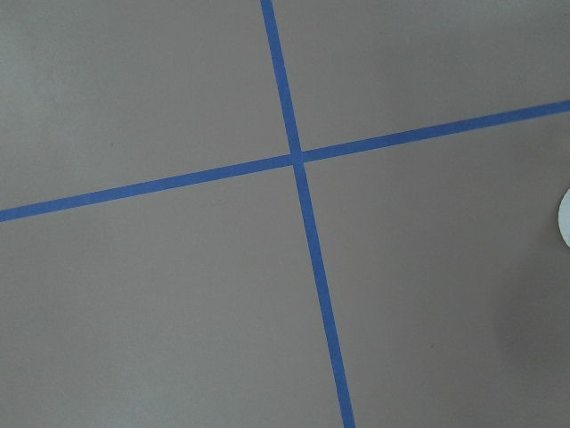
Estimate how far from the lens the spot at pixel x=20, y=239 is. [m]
0.365 meters.
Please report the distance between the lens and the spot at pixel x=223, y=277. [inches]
14.3 inches.
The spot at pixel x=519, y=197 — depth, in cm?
36.1 centimeters.
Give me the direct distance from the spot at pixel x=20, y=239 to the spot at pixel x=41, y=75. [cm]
14.7 centimeters.
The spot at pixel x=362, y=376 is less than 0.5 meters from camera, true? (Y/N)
Y.
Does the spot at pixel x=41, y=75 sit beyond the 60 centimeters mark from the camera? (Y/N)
N.
